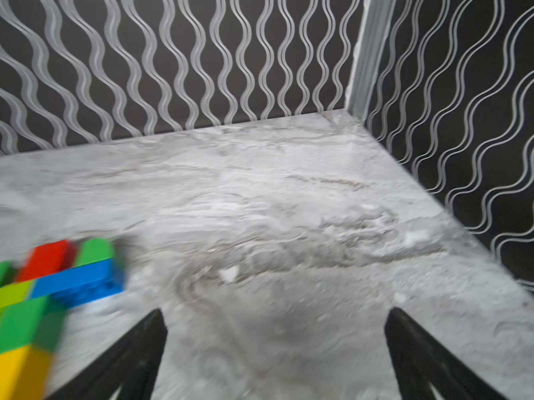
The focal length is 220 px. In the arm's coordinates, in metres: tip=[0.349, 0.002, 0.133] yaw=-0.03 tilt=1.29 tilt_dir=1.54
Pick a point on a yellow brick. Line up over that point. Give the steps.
Yellow brick: at (17, 384)
Where the gripper would land: (277, 386)
Offset right in the image ≈ -0.181 m
Offset up in the image ≈ -0.006 m
Image right, in the arm's axes = (cos(yaw), sin(yaw)) = (cos(-0.03), sin(-0.03)) = (1.000, -0.030)
Image up, in the arm's axes = (-sin(yaw), cos(yaw)) = (0.030, 1.000)
Move = offset right × image right + offset up × image up = -0.181 × (1.000, -0.030) + (-0.006) × (0.030, 1.000) = (-0.181, -0.001) m
Goal = tip + move = (0.349, 0.002) + (-0.181, -0.001) = (0.168, 0.001) m
Length of the move = √((-0.181)² + (-0.001)²) = 0.181 m
Already lined up (within 0.02 m)? 0.181 ≥ 0.02, so no
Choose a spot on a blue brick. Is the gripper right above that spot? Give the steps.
Blue brick: at (84, 284)
Where the gripper would land: (277, 386)
Offset right in the image ≈ -0.176 m
Offset up in the image ≈ 0.061 m
Image right, in the arm's axes = (cos(yaw), sin(yaw)) = (cos(-0.03), sin(-0.03)) = (1.000, -0.030)
Image up, in the arm's axes = (-sin(yaw), cos(yaw)) = (0.030, 1.000)
Move = offset right × image right + offset up × image up = -0.176 × (1.000, -0.030) + 0.061 × (0.030, 1.000) = (-0.174, 0.066) m
Goal = tip + move = (0.349, 0.002) + (-0.174, 0.066) = (0.175, 0.068) m
Length of the move = √((-0.174)² + 0.066²) = 0.186 m
Lined up (within 0.02 m)? 0.186 ≥ 0.02, so no
